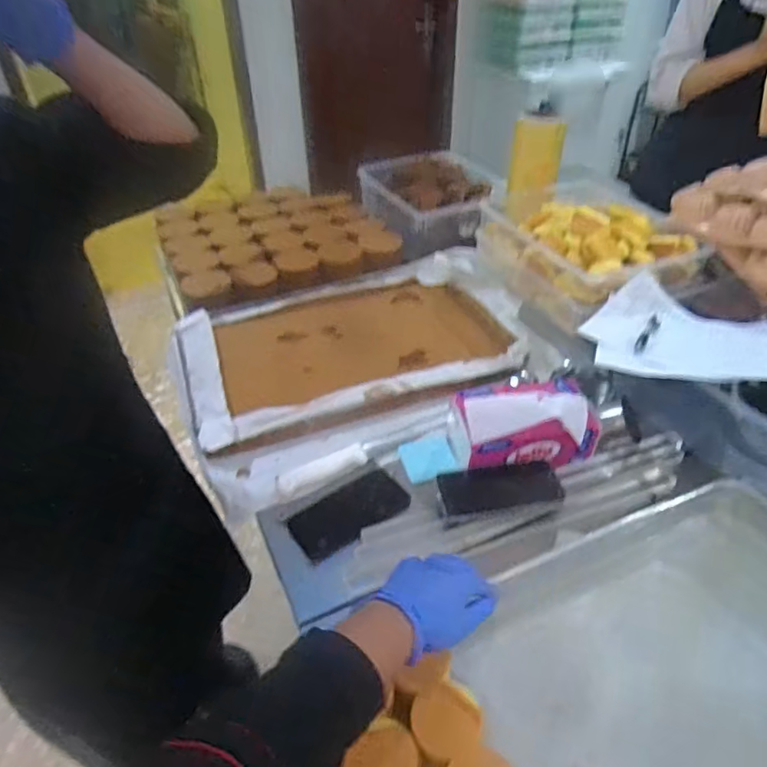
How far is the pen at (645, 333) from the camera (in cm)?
87.9
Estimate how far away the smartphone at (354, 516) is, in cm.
78.5
